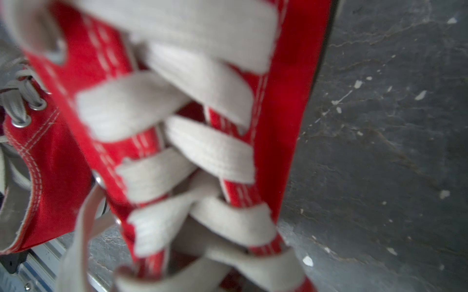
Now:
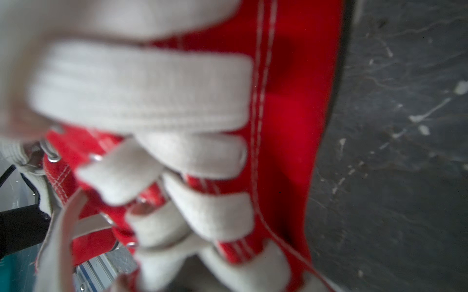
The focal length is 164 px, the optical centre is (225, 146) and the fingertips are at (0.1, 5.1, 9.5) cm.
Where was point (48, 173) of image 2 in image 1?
[12, 139]
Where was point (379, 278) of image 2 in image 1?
[313, 212]
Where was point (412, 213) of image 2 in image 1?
[331, 164]
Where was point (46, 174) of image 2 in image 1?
[9, 140]
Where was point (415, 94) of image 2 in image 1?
[334, 86]
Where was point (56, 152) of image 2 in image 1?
[25, 113]
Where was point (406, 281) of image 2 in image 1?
[327, 210]
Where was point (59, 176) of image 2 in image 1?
[26, 142]
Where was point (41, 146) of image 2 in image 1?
[2, 110]
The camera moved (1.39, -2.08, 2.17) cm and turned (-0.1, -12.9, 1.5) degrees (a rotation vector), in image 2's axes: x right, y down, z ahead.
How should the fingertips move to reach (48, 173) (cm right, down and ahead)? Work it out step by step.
Same point in image 1: (12, 139)
Lens distortion: small
Without the rotation = (12, 139) rotated by (0.1, 12.9, -1.5) degrees = (90, 144)
Shift in x = 90 − 48 = 42 px
Pixels from centre = 90 − 225 = -135 px
Depth = (focal length × move right − pixels from centre × move ahead) / shift = (164 × 1.39 − (-135) × 2.17) / 42 = (227.96 − (-292.95)) / 42 = 520.91 / 42 = 12.4 cm
Right of the camera = (x − centre x) × depth / focal length = (48 − 225) × 12.4 / 164 = -13.4 cm
Down from the camera = (y − centre y) × depth / focal length = (173 − 146) × 12.4 / 164 = 2.0 cm
From the fingertips = (right, down, depth) − fingertips = (-13.4, 2.0, 12.4) − (0.1, 5.1, 9.5) = (-13.5, -3.1, 2.9) cm
Would closing now pinch that exact spot? no
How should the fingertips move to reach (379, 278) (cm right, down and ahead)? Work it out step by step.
Same point in image 1: (313, 212)
Lens distortion: small
Without the rotation = (313, 212) rotated by (0.1, 12.9, -1.5) degrees = (370, 220)
Shift in y = 220 − 278 = -58 px
Pixels from centre = 220 − 146 = 74 px
Depth = (focal length × move down − pixels from centre × move ahead) / shift = (164 × (-2.08) − 74 × 2.17) / (-58) = (-341.12 − 160.58) / (-58) = -501.7 / (-58) = 8.7 cm
Right of the camera ≈ 8.2 cm
Down from the camera ≈ 6.5 cm
From the fingertips = (right, down, depth) − fingertips = (8.2, 6.5, 8.7) − (0.1, 5.1, 9.5) = (8.1, 1.4, -0.8) cm
Would closing now pinch that exact spot? no
